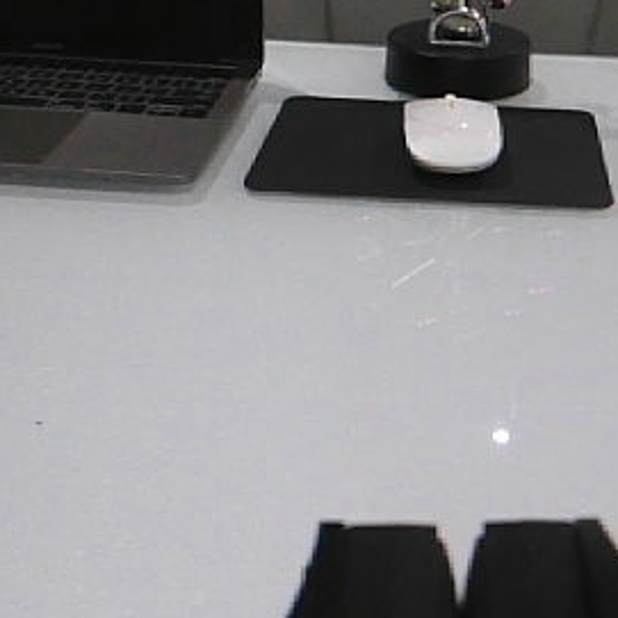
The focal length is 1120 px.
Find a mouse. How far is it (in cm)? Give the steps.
Location: (452, 135)
Edges: (404, 133), (500, 133)
Apparent size = 500 - 404 = 96 px
Real size ≈ 5.6 cm
Depth = focal length * real size / apparent size = 1120 * 5.6 / 96 = 65.3 cm
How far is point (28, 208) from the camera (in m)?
0.590
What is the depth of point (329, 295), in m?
0.523
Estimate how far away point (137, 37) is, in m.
0.791
